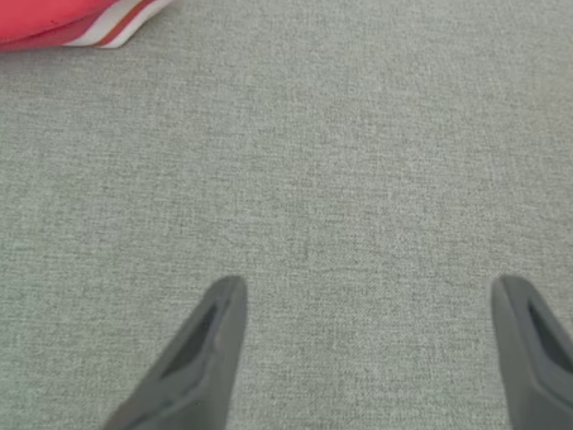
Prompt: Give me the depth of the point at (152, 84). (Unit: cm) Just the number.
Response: 25.1

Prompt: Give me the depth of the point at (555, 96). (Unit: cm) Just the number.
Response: 26.8

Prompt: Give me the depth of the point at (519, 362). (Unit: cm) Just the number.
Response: 8.1

